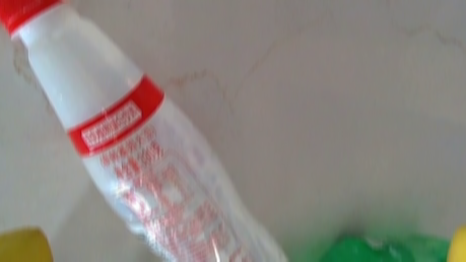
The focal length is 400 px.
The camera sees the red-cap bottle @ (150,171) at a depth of 0.168 m.
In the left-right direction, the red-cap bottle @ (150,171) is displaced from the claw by 0.041 m left.
